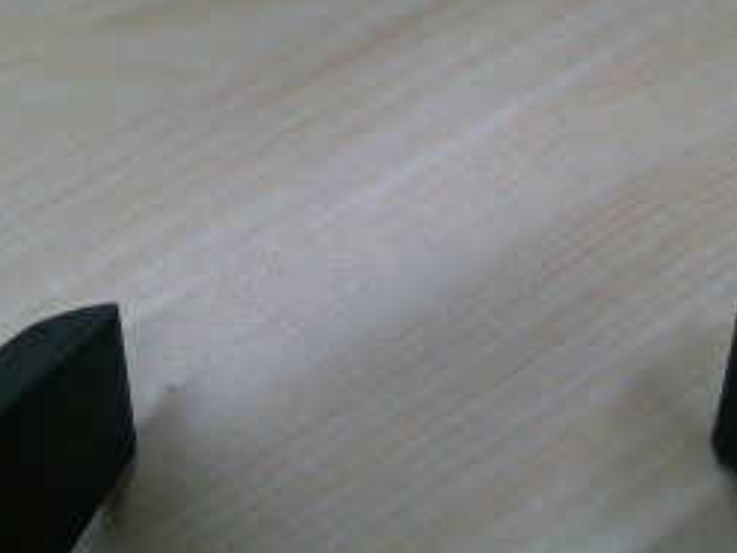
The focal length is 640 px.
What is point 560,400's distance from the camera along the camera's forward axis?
131mm

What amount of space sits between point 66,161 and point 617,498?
147mm

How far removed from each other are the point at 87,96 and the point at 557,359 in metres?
0.136

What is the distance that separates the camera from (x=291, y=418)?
0.129m

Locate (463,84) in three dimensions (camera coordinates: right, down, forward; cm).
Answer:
(2.5, -5.2, 17.5)

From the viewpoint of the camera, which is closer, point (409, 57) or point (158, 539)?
point (158, 539)

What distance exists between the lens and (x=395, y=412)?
129mm

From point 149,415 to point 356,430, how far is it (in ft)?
0.137

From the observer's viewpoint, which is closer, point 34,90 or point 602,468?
point 602,468

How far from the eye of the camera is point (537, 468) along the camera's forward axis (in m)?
0.124

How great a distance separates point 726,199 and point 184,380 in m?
0.133

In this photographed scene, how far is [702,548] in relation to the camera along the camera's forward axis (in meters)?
0.117

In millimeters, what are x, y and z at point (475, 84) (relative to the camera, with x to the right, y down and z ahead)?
(29, -52, 175)

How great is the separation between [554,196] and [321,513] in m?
0.091

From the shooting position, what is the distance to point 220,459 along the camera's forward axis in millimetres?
124

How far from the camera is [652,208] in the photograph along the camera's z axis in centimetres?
15.5

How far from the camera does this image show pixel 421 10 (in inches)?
7.57

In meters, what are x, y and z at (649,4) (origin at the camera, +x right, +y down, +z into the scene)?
(0.084, -0.082, 0.195)

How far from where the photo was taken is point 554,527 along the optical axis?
11.9cm

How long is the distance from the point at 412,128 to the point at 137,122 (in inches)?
2.78
